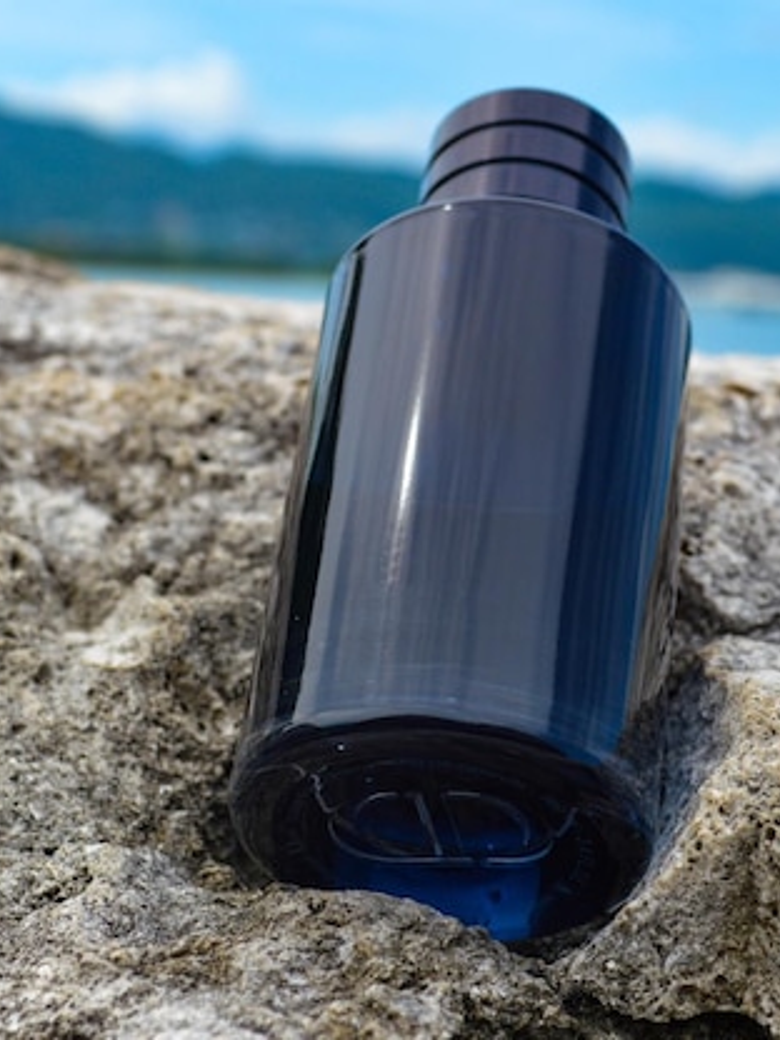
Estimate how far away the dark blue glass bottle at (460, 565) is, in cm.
36.9
